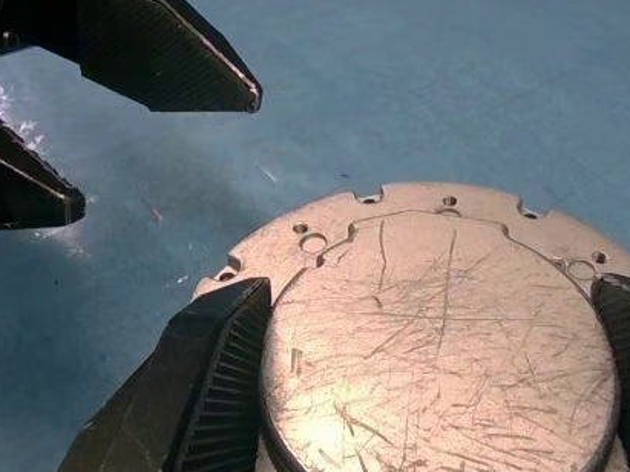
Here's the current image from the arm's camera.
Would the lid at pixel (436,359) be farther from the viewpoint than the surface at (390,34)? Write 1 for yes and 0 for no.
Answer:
0
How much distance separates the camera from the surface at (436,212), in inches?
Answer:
Around 4.7 inches
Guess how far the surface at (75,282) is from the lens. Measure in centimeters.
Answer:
Around 17.0 centimeters
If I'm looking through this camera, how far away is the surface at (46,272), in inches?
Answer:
Around 6.8 inches
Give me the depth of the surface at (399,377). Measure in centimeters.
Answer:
Around 9.1 centimeters
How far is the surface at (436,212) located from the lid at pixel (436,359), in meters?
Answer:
Around 0.037 meters
